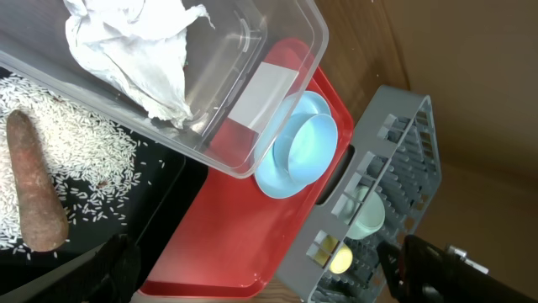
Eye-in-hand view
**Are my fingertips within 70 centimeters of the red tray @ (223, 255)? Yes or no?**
yes

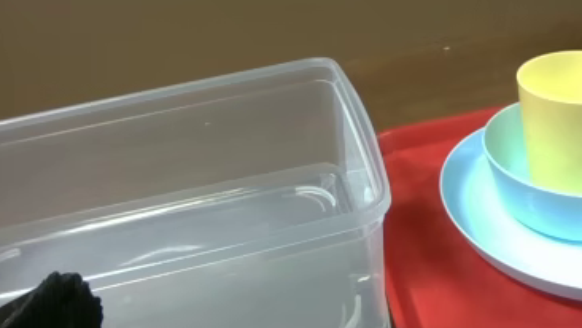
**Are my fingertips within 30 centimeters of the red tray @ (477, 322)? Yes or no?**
yes

